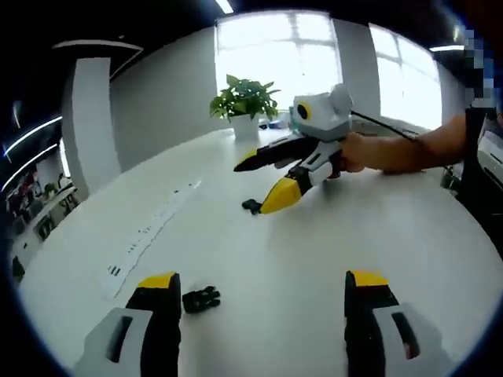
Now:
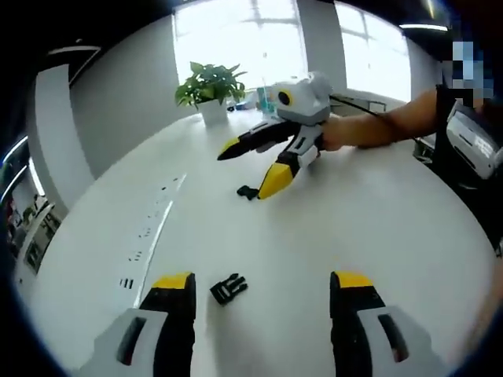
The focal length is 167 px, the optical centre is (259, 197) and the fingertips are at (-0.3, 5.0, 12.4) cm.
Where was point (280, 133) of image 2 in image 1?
[299, 149]
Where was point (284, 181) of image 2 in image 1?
[291, 197]
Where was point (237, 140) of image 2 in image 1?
[255, 153]
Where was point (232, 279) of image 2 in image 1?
[206, 292]
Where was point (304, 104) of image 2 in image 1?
[322, 118]
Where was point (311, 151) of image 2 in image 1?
[325, 168]
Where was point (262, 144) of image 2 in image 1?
[280, 160]
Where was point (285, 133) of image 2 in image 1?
[305, 150]
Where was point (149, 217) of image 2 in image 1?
[155, 215]
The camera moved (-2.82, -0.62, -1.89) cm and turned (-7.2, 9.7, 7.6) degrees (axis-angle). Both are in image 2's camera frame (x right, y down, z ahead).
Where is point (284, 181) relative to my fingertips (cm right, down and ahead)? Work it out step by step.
Same point in image 1: (291, 197)
Lens distortion: small
Corrected for the turn = (291, 197) rotated by (7.2, -9.7, -7.6) degrees = (261, 174)
Disparity in x = 261 - 284 = -23 px
Pixels from centre = 261 - 259 = 2 px
Depth = (focal length · move right - pixels from centre · move ahead) / disparity = (167 · (-2.82) - 2 · (-1.89)) / (-23) = (-470.94 - (-3.78)) / (-23) = -467.16 / (-23) = 20.3 cm
Right of the camera = (x - centre x) · depth / focal length = (284 - 259) · 20.3 / 167 = 3.0 cm
Down from the camera = (y - centre y) · depth / focal length = (181 - 197) · 20.3 / 167 = -1.9 cm
Offset = (right, down, depth) - fingertips = (3.0, -1.9, 20.3) - (-0.3, 5.0, 12.4) = (3.3, -6.9, 7.9) cm
Would closing now pinch that exact spot? no
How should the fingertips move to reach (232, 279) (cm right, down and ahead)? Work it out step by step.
Same point in image 1: (206, 292)
Lens distortion: noticeable, but triangulation still works here
Corrected for the turn = (206, 292) rotated by (7.2, -9.7, -7.6) degrees = (190, 279)
Disparity in x = 190 - 232 = -42 px
Pixels from centre = 190 - 259 = -69 px
Depth = (focal length · move right - pixels from centre · move ahead) / disparity = (167 · (-2.82) - (-69) · (-1.89)) / (-42) = (-470.94 - 130.41) / (-42) = -601.35 / (-42) = 14.3 cm
Right of the camera ≈ -2.5 cm
Down from the camera ≈ 7.8 cm
Offset = (right, down, depth) - fingertips = (-2.5, 7.8, 14.3) - (-0.3, 5.0, 12.4) = (-2.2, 2.8, 1.9) cm
Would closing now pinch that exact spot? no
